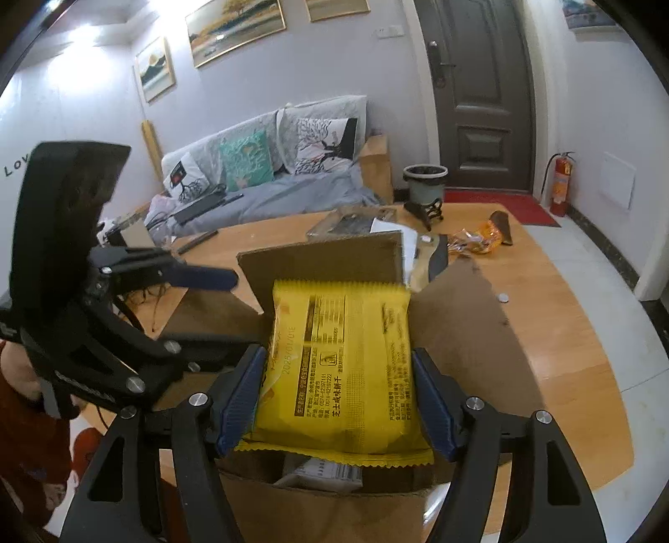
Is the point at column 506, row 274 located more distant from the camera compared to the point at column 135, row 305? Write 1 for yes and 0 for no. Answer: 0
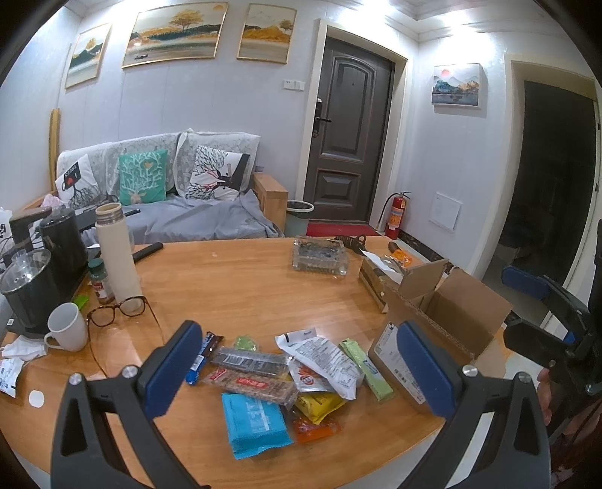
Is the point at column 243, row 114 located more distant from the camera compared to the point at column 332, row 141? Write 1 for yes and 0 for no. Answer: 0
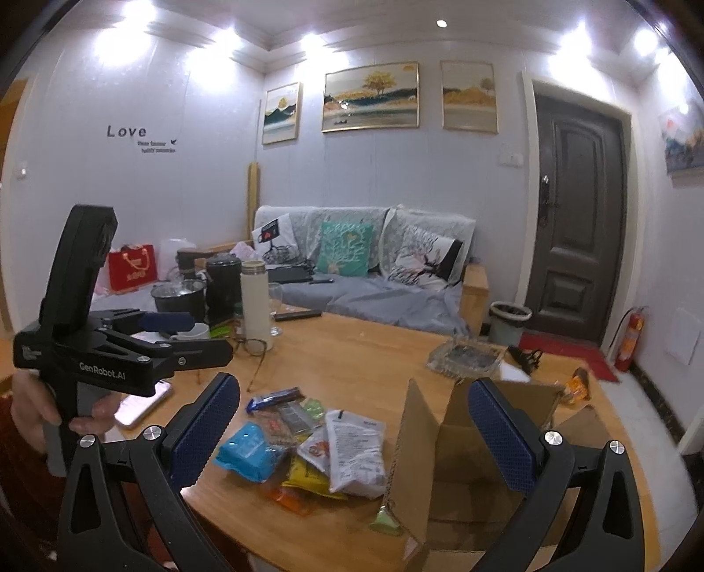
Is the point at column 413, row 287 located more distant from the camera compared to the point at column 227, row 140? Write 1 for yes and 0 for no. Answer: 0
